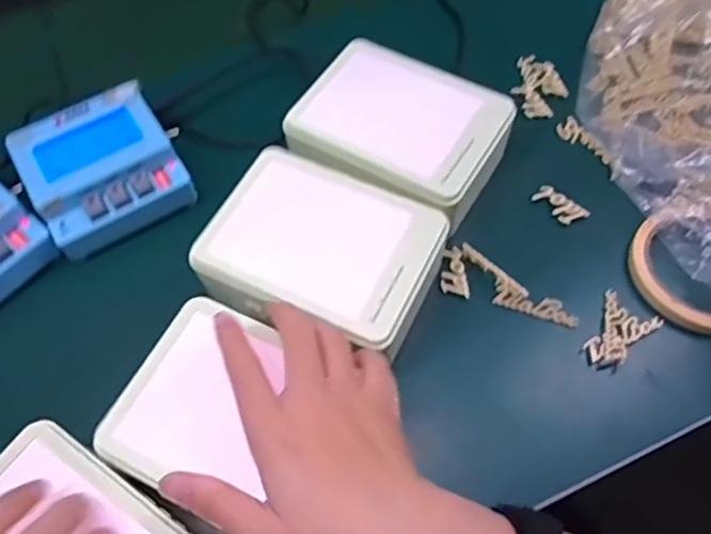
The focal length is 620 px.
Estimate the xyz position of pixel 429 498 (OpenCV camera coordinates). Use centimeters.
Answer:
(3.4, 10.6, 28.3)

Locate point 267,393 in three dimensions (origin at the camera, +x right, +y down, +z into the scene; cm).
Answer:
(-4.3, 6.2, 30.0)

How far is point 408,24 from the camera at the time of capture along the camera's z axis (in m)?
0.578

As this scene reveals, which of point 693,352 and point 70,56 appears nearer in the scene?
point 693,352

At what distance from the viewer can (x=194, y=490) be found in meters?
0.284

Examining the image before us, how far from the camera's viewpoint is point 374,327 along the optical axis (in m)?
0.355

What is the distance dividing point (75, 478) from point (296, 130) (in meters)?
0.258

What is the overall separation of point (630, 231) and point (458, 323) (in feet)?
0.443

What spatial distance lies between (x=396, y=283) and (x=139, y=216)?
0.653 feet

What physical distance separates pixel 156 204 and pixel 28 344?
136 millimetres

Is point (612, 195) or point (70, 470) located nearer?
point (70, 470)

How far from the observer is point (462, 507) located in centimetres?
28.7

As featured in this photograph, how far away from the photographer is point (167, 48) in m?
0.642

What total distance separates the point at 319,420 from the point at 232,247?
13.6cm

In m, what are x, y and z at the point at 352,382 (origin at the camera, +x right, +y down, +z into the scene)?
(-0.001, 0.059, 0.314)

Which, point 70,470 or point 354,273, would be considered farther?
point 354,273

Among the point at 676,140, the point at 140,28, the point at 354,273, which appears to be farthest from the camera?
the point at 140,28

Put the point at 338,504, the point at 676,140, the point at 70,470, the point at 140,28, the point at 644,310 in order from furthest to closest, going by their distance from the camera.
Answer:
the point at 140,28
the point at 676,140
the point at 644,310
the point at 70,470
the point at 338,504

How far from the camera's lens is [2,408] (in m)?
0.424

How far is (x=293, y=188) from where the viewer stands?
407mm

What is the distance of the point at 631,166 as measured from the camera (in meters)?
0.457

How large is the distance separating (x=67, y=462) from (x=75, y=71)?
18.58 inches

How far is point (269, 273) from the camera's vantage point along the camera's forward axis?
0.373 metres
